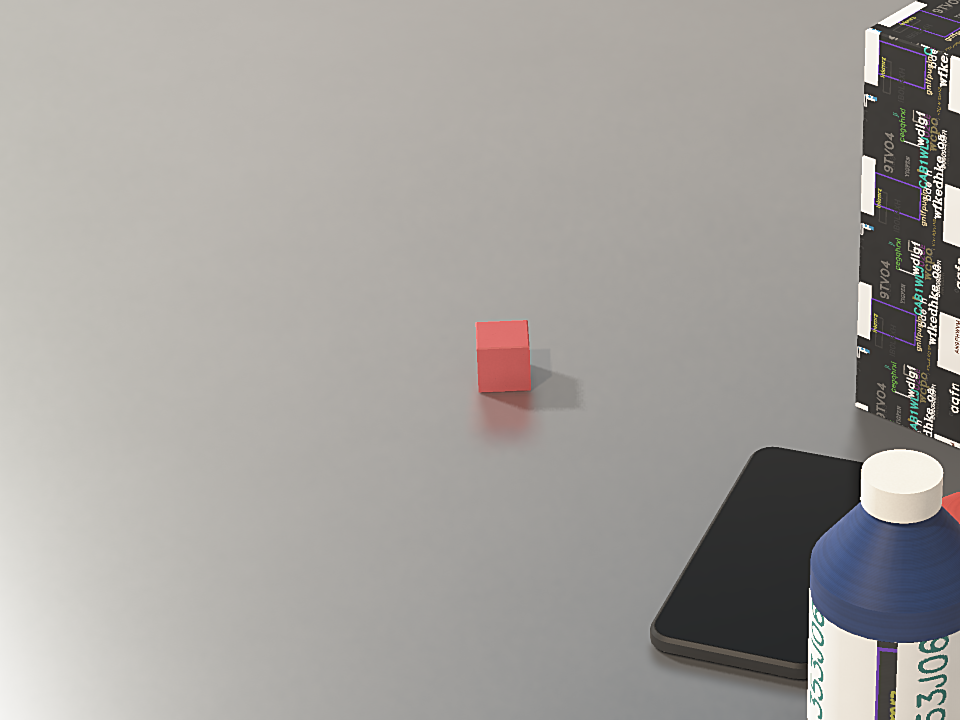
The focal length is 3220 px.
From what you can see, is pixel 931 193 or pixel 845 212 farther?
pixel 845 212

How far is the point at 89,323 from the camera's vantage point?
5.157ft

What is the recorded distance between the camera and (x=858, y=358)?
1466 mm

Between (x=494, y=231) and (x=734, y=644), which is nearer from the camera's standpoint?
(x=734, y=644)

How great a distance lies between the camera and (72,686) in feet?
4.33

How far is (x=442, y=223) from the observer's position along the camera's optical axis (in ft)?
5.40

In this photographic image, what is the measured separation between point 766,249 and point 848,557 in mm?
433

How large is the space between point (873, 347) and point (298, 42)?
50.2 centimetres

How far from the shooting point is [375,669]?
1323mm

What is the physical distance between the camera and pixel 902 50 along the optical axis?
1373 millimetres

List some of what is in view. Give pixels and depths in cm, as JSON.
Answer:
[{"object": "block", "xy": [503, 356], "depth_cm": 149.3}]

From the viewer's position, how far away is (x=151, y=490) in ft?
4.74

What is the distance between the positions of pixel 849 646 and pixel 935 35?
0.999 feet

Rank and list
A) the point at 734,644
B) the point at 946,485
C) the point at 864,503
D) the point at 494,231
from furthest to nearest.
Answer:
the point at 494,231
the point at 946,485
the point at 734,644
the point at 864,503

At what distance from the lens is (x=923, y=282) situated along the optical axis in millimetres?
1420

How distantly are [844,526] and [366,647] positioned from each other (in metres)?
0.23

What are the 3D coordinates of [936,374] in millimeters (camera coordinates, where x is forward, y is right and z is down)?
(1438, 204, 6)

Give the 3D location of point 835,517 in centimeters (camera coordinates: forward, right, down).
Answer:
(139.0, 15.3, 6.8)
